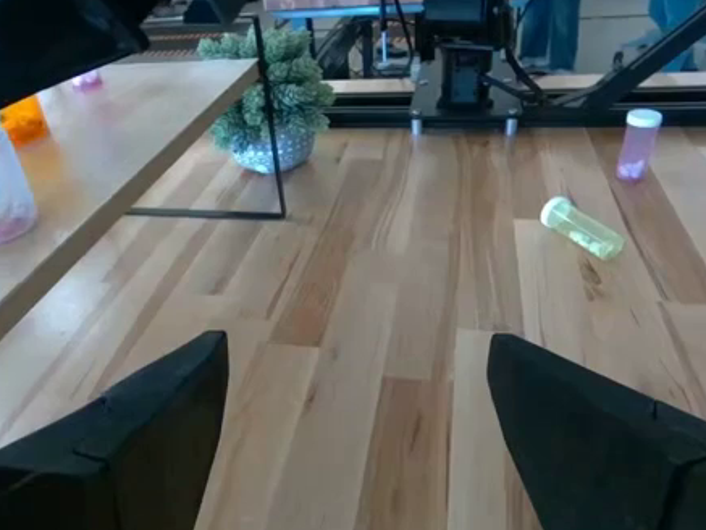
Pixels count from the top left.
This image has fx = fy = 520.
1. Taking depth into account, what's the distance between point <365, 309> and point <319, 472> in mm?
134mm
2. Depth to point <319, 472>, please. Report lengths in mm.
280mm
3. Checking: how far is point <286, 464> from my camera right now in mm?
285mm
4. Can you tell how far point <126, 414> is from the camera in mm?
67mm
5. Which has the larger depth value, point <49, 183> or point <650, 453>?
point <49, 183>
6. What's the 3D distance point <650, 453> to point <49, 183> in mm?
276mm
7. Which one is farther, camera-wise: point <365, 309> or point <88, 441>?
point <365, 309>
